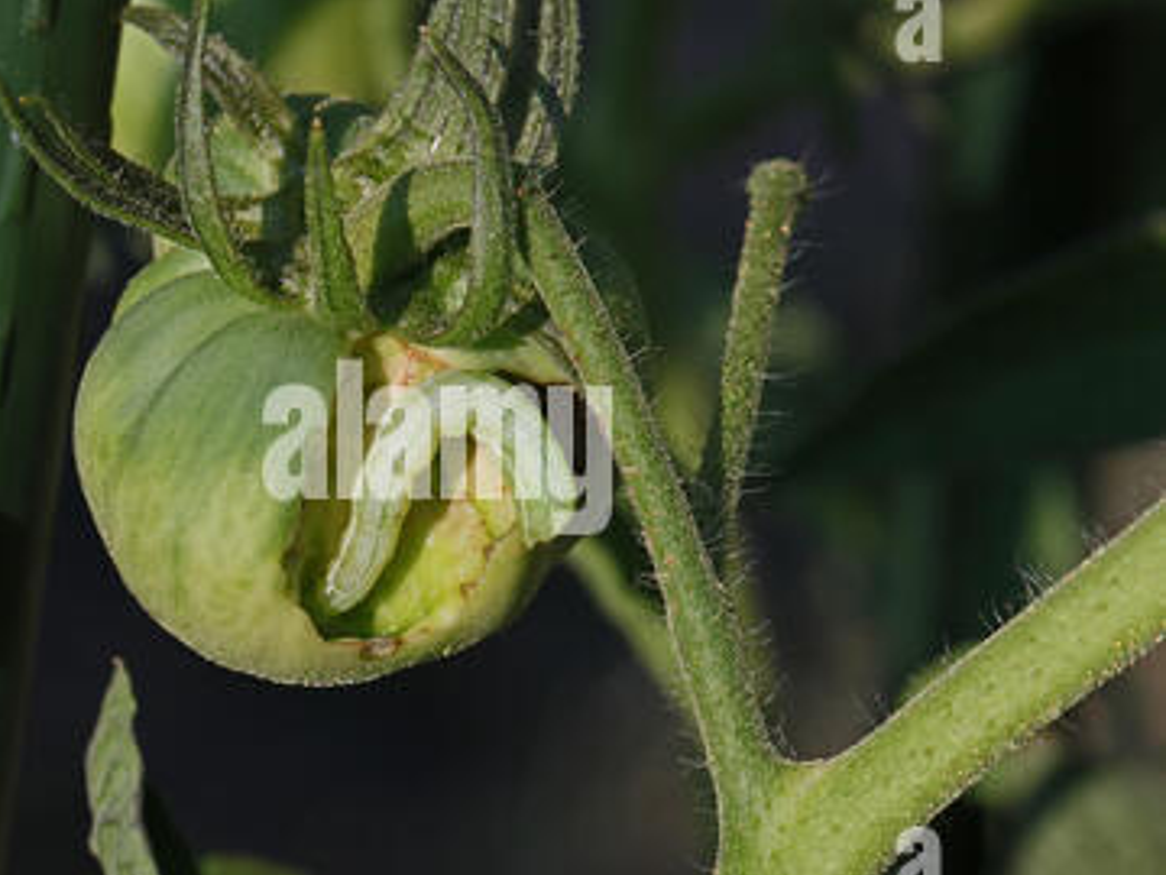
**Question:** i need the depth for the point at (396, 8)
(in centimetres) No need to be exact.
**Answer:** Roughly 39 centimetres.

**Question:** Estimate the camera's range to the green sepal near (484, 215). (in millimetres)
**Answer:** That's 266 millimetres.

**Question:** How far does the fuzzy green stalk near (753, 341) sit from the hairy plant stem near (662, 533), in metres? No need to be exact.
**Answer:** Looks like 0.02 metres.

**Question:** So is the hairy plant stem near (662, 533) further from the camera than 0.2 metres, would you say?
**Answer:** Yes

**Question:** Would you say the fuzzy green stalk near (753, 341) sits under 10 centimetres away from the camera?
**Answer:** No

